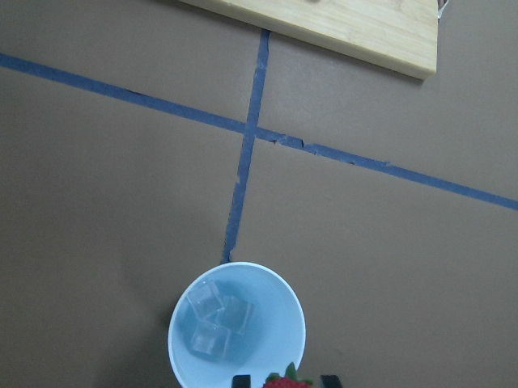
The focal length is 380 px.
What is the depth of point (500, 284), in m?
0.369
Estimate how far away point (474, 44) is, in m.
0.415
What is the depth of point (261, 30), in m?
0.337
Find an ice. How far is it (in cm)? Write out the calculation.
Position in the image: (232, 317)
Edge pixels: (228, 328), (241, 299)
Size in the image = √((241 - 228)² + (328 - 299)²) = 32 px
True size ≈ 2.2 cm
Depth = focal length · true size / size in the image = 380 · 2.2 / 32 = 26.1 cm
